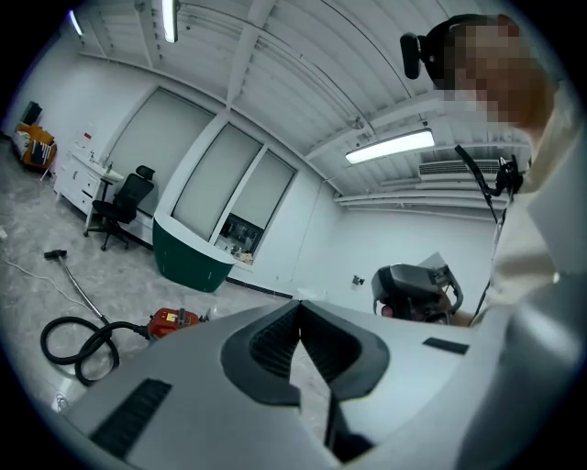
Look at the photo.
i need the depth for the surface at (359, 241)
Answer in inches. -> 103.5
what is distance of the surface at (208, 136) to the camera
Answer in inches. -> 71.0
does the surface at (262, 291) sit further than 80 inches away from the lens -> Yes
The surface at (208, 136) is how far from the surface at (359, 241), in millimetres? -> 3362
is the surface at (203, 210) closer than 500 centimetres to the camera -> Yes
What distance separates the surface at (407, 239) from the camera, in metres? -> 1.918
